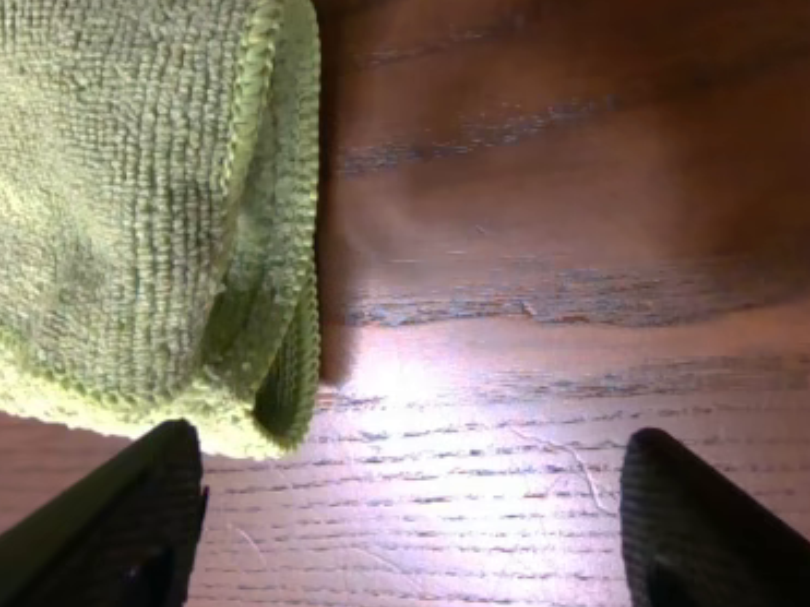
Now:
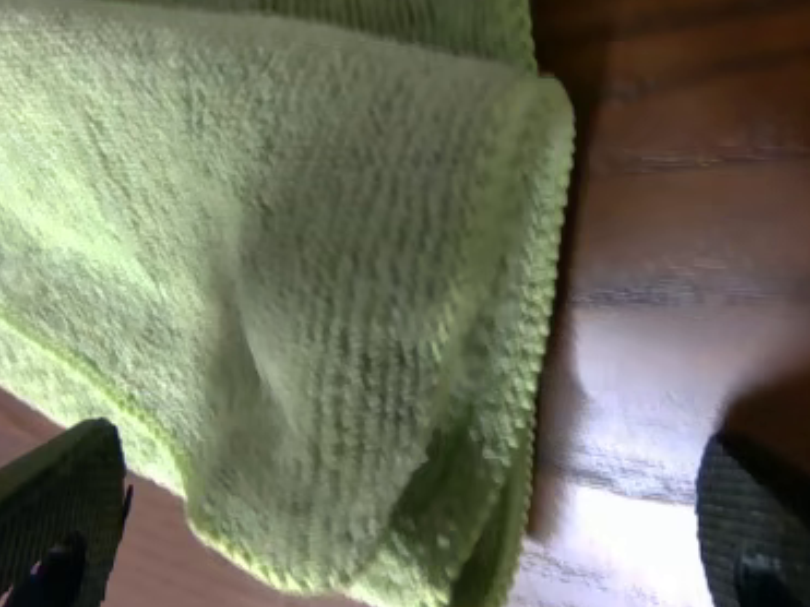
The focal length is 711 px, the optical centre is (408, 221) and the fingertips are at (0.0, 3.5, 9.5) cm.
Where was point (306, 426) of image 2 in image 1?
[124, 252]
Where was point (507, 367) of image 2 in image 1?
[288, 230]
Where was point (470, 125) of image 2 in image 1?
[234, 8]
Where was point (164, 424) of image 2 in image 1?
out of view
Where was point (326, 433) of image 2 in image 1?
[141, 253]
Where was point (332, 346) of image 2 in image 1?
[141, 180]
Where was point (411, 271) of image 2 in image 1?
[198, 117]
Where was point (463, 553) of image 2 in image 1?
[263, 372]
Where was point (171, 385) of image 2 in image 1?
out of view
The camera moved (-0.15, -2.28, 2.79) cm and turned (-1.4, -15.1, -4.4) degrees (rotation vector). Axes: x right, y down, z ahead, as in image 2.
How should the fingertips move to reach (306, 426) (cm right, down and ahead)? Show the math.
In image 1: (124, 252)
Lens distortion: small
Without the rotation = (124, 252) rotated by (1.4, 15.1, 4.4) degrees = (324, 220)
Parallax in y = 220 - 426 = -206 px
Pixels from centre = 220 - 221 = -1 px
Depth = (focal length · move down - pixels from centre · move ahead) / parallax = (711 · (-2.28) - (-1) · 2.79) / (-206) = (-1621.08 - (-2.79)) / (-206) = -1618.29 / (-206) = 7.9 cm
Right of the camera = (x - centre x) · depth / focal length = (306 - 408) · 7.9 / 711 = -1.1 cm
Down from the camera = (y - centre y) · depth / focal length = (426 - 221) · 7.9 / 711 = 2.3 cm
From the fingertips = (right, down, depth) - fingertips = (-1.1, 2.3, 7.9) - (0.0, 3.5, 9.5) = (-1.1, -1.2, -1.6) cm
Between the fingers? maybe
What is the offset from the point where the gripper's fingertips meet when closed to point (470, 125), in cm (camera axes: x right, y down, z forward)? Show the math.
In image 1: (234, 8)
Lens distortion: small
Without the rotation = (234, 8) rotated by (1.4, 15.1, 4.4) degrees = (441, -11)
Parallax in y = -11 - 125 = -136 px
Pixels from centre = -11 - 221 = -232 px
Depth = (focal length · move down - pixels from centre · move ahead) / parallax = (711 · (-2.28) - (-232) · 2.79) / (-136) = (-1621.08 - (-647.28)) / (-136) = -973.8 / (-136) = 7.2 cm
Right of the camera = (x - centre x) · depth / focal length = (470 - 408) · 7.2 / 711 = 0.6 cm
Down from the camera = (y - centre y) · depth / focal length = (125 - 221) · 7.2 / 711 = -1.0 cm
From the fingertips = (right, down, depth) - fingertips = (0.6, -1.0, 7.2) - (0.0, 3.5, 9.5) = (0.6, -4.5, -2.3) cm
Between the fingers? no
